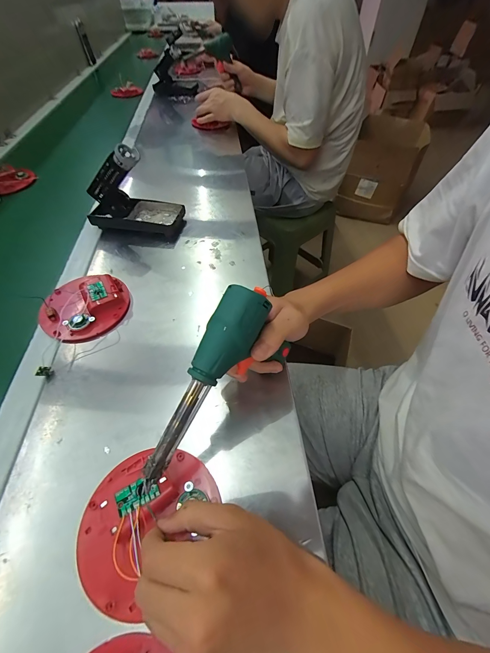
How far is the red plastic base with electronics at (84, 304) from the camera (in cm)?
39.5
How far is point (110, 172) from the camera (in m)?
0.457
